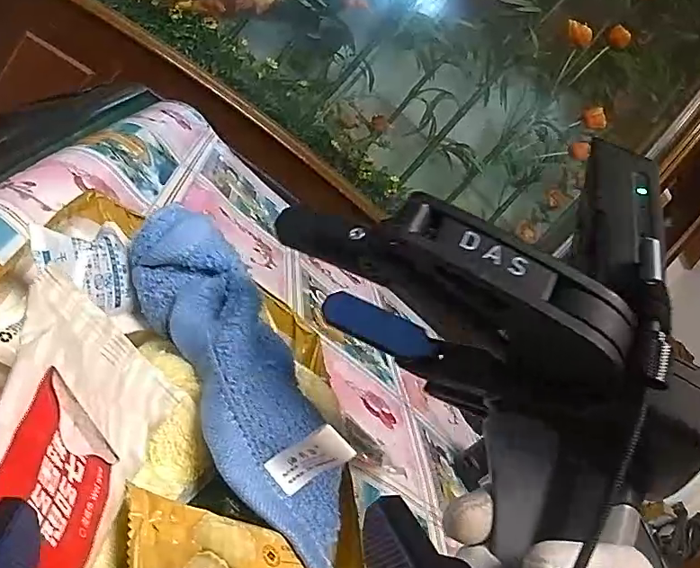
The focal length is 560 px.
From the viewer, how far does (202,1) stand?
4.114 feet

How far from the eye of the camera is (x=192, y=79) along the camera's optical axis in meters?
1.276

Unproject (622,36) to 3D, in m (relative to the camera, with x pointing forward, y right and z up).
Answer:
(1.437, 0.876, 0.759)

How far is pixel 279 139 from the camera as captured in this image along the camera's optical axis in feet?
4.492

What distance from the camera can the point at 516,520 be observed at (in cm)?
16.5

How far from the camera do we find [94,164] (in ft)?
1.317

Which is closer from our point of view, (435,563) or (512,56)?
(435,563)

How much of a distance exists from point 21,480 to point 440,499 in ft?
1.318

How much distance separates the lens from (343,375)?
0.482m

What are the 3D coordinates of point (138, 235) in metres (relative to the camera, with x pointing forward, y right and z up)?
(0.259, -0.103, 0.026)

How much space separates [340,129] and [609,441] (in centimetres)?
141.8

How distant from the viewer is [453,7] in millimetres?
1367

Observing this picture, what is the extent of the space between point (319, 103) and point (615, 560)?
1439 mm

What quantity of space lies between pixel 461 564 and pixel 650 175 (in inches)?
6.45

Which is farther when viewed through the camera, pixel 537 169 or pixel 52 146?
pixel 537 169

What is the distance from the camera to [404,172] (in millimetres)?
1585
